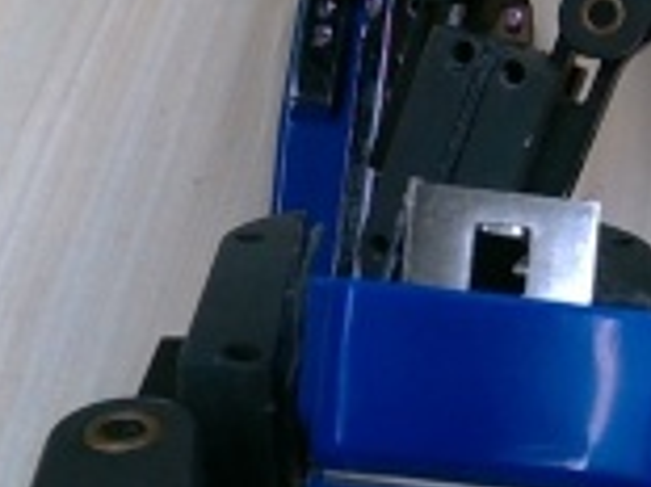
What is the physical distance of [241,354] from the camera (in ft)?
0.25

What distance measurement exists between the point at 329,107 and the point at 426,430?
5.57 inches

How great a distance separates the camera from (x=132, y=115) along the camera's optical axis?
0.22 metres

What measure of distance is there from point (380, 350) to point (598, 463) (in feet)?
0.06

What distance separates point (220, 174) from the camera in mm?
210

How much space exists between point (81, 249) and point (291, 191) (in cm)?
4.8

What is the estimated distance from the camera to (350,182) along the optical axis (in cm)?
19.2

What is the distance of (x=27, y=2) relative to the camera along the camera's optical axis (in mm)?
231

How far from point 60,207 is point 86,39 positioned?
47 mm

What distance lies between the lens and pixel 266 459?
0.247ft

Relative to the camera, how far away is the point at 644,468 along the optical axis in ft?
0.22

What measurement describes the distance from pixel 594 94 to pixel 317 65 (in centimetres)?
10.5

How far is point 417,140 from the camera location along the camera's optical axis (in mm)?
99

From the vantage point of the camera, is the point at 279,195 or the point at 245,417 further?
the point at 279,195

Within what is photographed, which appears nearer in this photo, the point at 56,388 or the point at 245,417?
the point at 245,417

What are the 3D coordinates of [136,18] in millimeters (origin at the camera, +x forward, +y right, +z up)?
(230, -46, 55)

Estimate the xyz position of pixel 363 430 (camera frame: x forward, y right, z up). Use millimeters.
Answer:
(69, 3, -14)

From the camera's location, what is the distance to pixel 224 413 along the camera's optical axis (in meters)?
0.07

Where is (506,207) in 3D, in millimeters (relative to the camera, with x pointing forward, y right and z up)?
(83, 16, 3)
